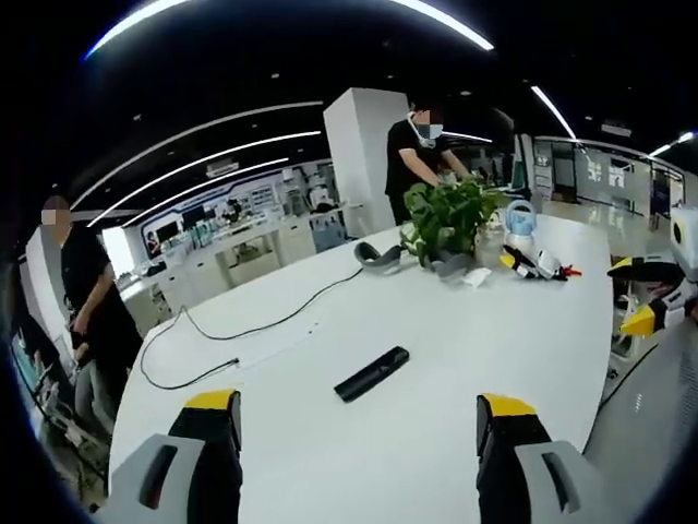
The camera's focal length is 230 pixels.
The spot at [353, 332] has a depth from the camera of fifty-one centimetres.
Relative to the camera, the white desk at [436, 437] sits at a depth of twenty-five centimetres.
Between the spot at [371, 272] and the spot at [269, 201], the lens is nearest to the spot at [371, 272].
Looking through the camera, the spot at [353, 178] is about two hundred forty-one centimetres away.
